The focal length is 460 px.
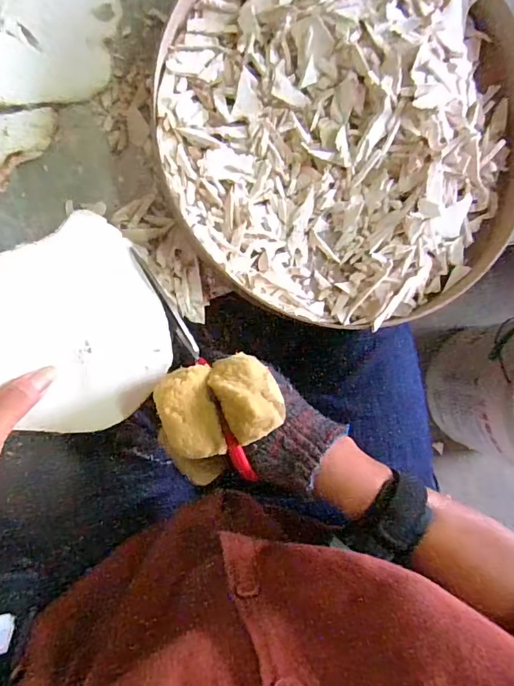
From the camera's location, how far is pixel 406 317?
37.1 centimetres

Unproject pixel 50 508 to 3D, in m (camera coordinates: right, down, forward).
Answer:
(-0.170, 0.136, 0.370)

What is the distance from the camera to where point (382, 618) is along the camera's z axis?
21.8 cm

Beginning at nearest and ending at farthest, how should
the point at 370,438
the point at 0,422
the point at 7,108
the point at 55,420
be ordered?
the point at 0,422
the point at 55,420
the point at 7,108
the point at 370,438

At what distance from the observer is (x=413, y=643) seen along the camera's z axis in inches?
7.89

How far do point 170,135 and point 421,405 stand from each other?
32.2 cm

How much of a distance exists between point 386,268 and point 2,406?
0.30m

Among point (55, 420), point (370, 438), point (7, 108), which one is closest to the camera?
point (55, 420)

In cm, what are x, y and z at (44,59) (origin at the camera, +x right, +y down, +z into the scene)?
(-15.9, -21.2, 34.9)

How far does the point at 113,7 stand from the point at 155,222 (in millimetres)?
159

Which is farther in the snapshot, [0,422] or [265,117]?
[265,117]

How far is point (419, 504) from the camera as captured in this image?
29.5 centimetres

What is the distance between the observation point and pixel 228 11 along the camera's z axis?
35.5 cm

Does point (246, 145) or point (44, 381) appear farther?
point (246, 145)

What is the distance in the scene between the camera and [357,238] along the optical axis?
38.6cm

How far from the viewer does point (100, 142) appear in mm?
363

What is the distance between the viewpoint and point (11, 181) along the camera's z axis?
35.1 cm

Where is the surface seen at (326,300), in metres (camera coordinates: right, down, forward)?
(0.058, -0.035, 0.384)

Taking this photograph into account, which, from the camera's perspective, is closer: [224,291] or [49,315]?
[49,315]

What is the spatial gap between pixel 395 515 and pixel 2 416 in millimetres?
257

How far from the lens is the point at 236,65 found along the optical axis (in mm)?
358

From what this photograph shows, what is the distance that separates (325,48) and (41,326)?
0.29 metres

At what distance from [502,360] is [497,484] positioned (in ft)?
1.19
